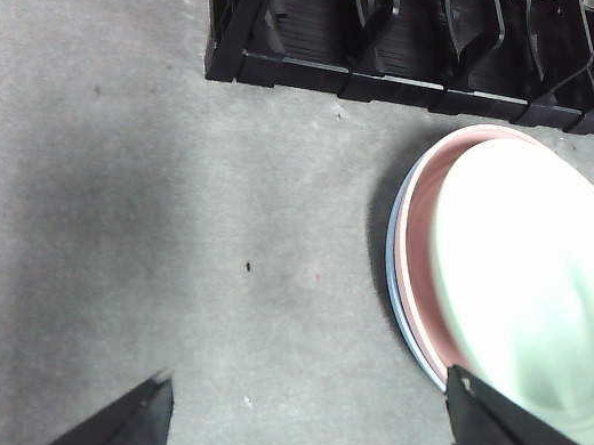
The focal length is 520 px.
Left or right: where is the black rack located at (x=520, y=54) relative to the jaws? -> right
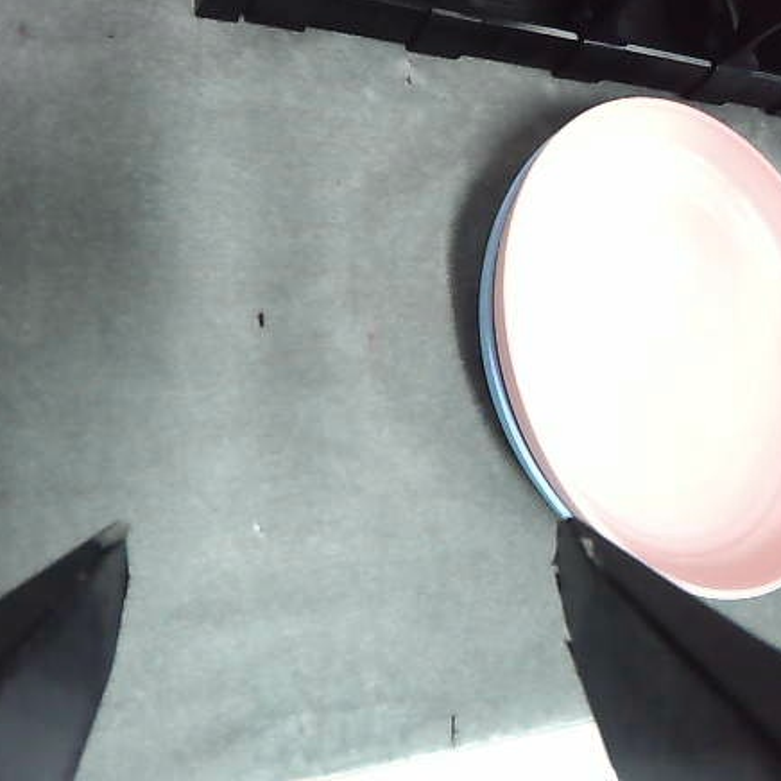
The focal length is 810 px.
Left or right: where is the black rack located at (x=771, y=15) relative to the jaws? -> right
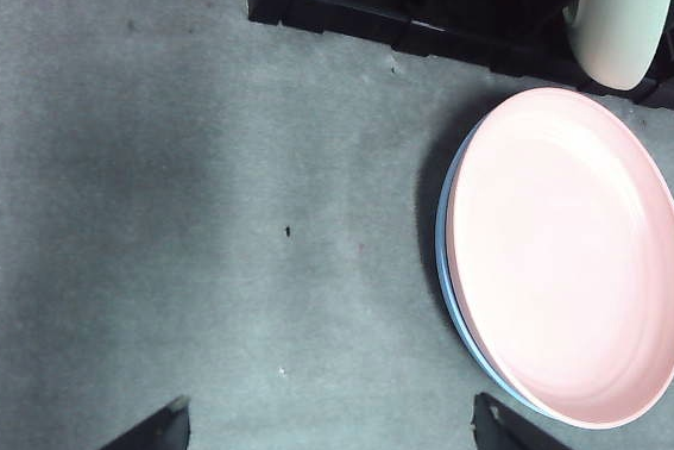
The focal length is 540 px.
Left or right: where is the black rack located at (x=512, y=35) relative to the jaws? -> right
